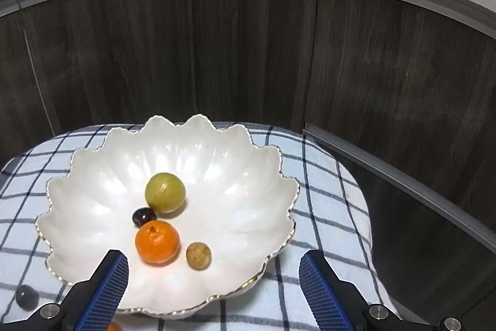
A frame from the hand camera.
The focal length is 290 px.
From the image, the width of the green fruit at (164, 189) is estimated at five centimetres.
The distance of the white scalloped bowl at (238, 206) from the green fruit at (164, 189) is about nine centimetres.
The depth of the green fruit at (164, 189) is thirty-two centimetres.
The white scalloped bowl at (238, 206) appears at a camera distance of thirty-five centimetres.
